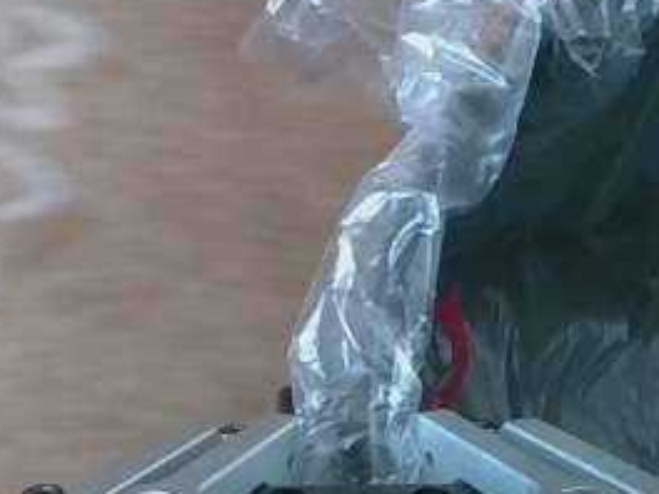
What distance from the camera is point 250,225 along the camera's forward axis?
0.512 m

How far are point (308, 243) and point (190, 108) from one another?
99 millimetres

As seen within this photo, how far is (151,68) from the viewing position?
1.755 ft

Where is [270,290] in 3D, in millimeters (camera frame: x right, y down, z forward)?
(-30, 21, 501)

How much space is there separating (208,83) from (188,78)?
0.011m

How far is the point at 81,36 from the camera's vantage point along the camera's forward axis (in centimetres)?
53.2

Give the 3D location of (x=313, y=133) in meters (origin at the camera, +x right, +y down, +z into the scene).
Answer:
(-0.009, -0.064, 0.546)

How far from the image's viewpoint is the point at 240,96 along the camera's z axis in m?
0.543

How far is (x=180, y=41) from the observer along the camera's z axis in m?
0.547

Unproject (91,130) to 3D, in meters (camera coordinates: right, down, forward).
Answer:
(-0.125, -0.061, 0.509)

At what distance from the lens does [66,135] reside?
505 mm

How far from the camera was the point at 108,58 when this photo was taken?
530 millimetres

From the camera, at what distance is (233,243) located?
0.506 meters

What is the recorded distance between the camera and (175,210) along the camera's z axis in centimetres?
50.5
